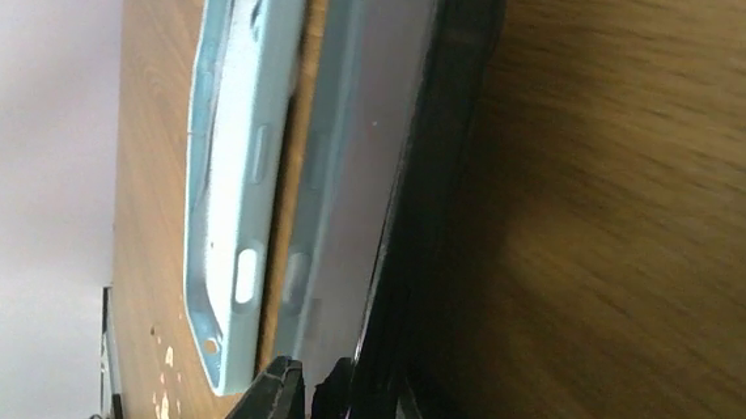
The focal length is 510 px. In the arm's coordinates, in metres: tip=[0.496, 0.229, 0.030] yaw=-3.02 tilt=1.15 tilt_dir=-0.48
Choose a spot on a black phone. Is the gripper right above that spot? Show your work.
Black phone: at (416, 0)
Where the gripper would land: (344, 382)
Error right in the image ≈ 0.037 m
Error up in the image ≈ 0.055 m
Image right, in the arm's axes = (cos(yaw), sin(yaw)) = (cos(-3.02), sin(-3.02)) = (-0.993, -0.121)
Image up, in the arm's axes = (-sin(yaw), cos(yaw)) = (0.121, -0.993)
Move = error right × image right + error up × image up = 0.037 × (-0.993, -0.121) + 0.055 × (0.121, -0.993) = (-0.030, -0.059) m
Goal = tip + move = (0.496, 0.229) + (-0.030, -0.059) = (0.466, 0.170) m
Length of the move = √((-0.030)² + (-0.059)²) = 0.066 m
Lined up (within 0.02 m)? 0.066 ≥ 0.02, so no
